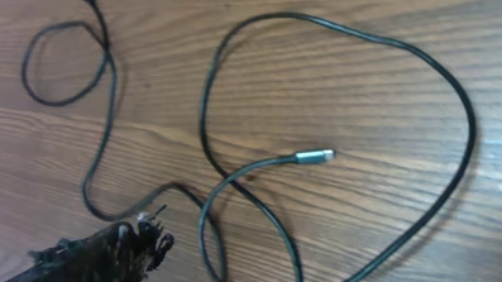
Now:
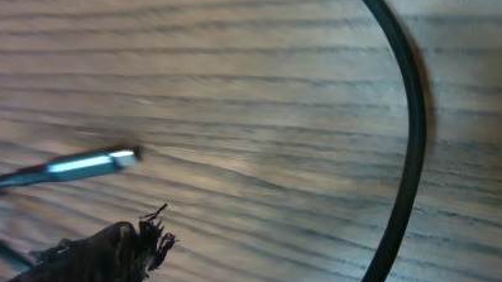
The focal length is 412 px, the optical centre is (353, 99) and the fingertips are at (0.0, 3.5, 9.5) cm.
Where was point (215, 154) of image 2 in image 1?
[374, 153]
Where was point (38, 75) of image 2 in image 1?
[286, 117]
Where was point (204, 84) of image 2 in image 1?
[372, 119]
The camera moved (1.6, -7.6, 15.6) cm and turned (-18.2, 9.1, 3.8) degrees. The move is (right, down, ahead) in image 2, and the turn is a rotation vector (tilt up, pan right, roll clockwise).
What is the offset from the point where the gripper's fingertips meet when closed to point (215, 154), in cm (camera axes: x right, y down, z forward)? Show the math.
Same point in image 1: (374, 153)
Lens distortion: small
Corrected for the turn = (374, 153) rotated by (18.2, -9.1, -3.8) degrees = (307, 21)
Shift in y = 21 - 154 = -133 px
Pixels from centre = 21 - 99 = -78 px
Depth = (focal length * move down - pixels from centre * move ahead) / shift = (412 * (-7.6) - (-78) * 15.6) / (-133) = (-3131.2 - (-1216.8)) / (-133) = -1914.4 / (-133) = 14.4 cm
Right of the camera = (x - centre x) * depth / focal length = (215 - 353) * 14.4 / 412 = -4.8 cm
Down from the camera = (y - centre y) * depth / focal length = (154 - 99) * 14.4 / 412 = 1.9 cm
Offset = (right, down, depth) - fingertips = (-4.8, 1.9, 14.4) - (0.0, 3.5, 9.5) = (-4.8, -1.6, 4.9) cm
Between the fingers? no
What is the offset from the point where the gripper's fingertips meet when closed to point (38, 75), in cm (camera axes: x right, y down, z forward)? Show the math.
Same point in image 1: (286, 117)
Lens distortion: small
Corrected for the turn = (286, 117) rotated by (18.2, -9.1, -3.8) degrees = (209, -12)
Shift in x = 209 - 38 = 171 px
Pixels from centre = 209 - 353 = -144 px
Depth = (focal length * move right - pixels from centre * move ahead) / shift = (412 * 1.6 - (-144) * 15.6) / 171 = (659.2 - (-2246.4)) / 171 = 2905.6 / 171 = 17.0 cm
Right of the camera = (x - centre x) * depth / focal length = (38 - 353) * 17.0 / 412 = -13.0 cm
Down from the camera = (y - centre y) * depth / focal length = (75 - 99) * 17.0 / 412 = -1.0 cm
Offset = (right, down, depth) - fingertips = (-13.0, -1.0, 17.0) - (0.0, 3.5, 9.5) = (-13.0, -4.5, 7.5) cm
Between the fingers? no
